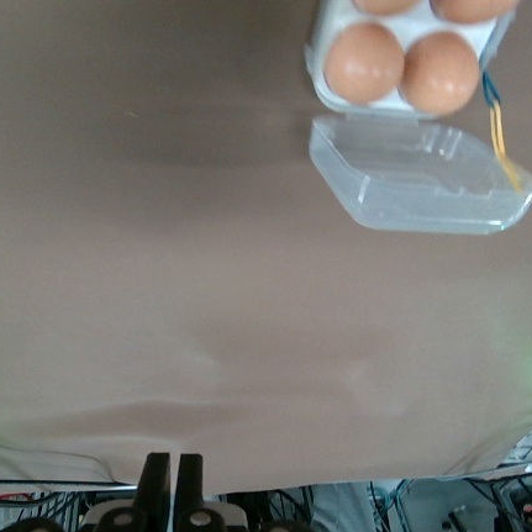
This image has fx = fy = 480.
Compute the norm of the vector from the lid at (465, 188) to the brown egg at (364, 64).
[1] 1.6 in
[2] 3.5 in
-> [2] 3.5 in
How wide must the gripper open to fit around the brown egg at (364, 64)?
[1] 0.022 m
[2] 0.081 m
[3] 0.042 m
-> [3] 0.042 m
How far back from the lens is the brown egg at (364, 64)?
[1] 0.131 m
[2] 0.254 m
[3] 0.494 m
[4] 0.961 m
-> [2] 0.254 m
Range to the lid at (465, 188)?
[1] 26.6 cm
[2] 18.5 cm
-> [1] 26.6 cm
